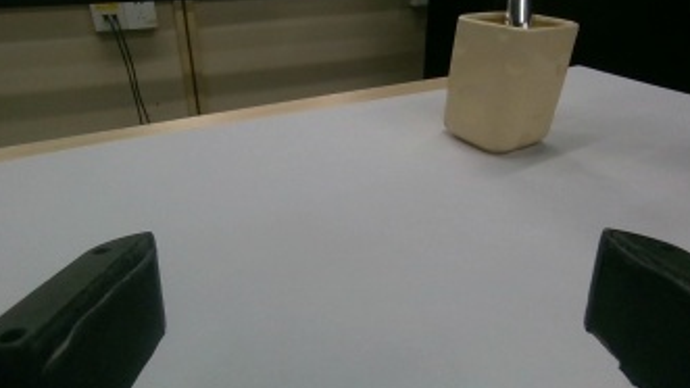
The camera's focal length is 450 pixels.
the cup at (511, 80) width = 96mm.
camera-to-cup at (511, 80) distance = 364mm.
